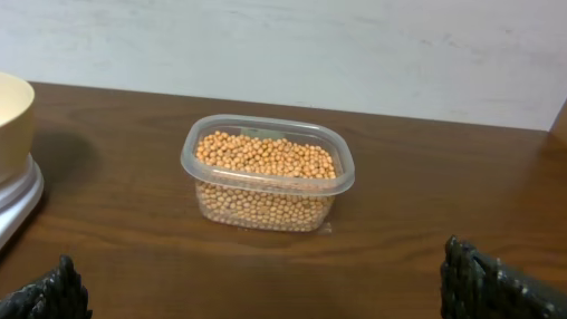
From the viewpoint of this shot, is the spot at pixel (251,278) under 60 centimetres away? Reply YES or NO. YES.
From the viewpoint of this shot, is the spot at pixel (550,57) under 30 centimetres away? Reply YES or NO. NO.
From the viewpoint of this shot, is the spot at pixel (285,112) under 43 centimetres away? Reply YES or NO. NO.
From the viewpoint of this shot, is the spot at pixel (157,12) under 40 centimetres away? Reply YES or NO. NO.
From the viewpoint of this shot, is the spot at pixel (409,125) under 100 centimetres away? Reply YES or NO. YES.
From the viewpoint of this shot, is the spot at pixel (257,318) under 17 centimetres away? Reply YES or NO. NO.
